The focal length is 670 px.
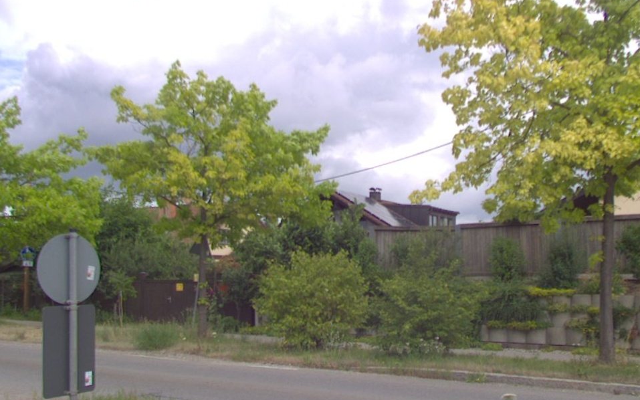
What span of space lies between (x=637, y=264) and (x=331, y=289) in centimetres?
794

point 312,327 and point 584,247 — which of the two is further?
point 584,247

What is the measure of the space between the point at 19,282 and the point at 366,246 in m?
17.8

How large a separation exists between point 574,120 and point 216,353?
740 cm

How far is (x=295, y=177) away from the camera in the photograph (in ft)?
47.3

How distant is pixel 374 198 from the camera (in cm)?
4687

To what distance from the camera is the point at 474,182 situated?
10.5 meters

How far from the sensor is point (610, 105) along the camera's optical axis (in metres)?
8.90

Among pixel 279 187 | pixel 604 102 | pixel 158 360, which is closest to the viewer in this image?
pixel 604 102

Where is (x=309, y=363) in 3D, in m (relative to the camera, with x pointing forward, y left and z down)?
(10.82, 0.16, 2.61)

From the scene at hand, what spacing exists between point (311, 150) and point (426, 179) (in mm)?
5443

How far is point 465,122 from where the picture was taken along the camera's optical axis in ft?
32.8

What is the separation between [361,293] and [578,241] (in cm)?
731

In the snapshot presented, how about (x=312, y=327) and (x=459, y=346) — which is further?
(x=312, y=327)

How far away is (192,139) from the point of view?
1565 cm

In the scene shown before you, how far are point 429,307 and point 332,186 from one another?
5.78 metres

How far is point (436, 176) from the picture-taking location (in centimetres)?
1037

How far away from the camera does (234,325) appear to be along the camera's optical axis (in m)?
21.4

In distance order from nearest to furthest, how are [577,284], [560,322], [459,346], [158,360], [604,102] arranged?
[604,102] < [459,346] < [158,360] < [560,322] < [577,284]

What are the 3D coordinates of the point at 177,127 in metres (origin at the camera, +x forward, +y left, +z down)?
(14.58, 3.04, -1.50)

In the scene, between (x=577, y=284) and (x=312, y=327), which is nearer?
(x=312, y=327)

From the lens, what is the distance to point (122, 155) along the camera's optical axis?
46.6ft

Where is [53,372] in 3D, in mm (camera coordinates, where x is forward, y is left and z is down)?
(11050, 4412, 2787)
